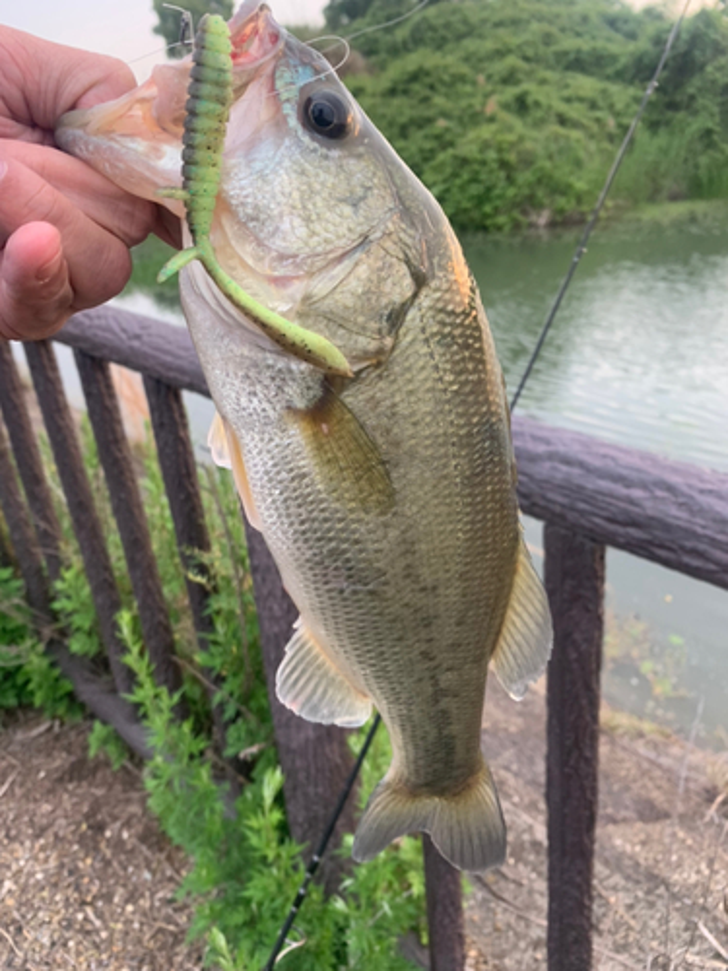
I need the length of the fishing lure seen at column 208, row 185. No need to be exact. approximately 0.12 metres
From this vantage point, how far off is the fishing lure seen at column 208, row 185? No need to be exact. approximately 0.32 metres
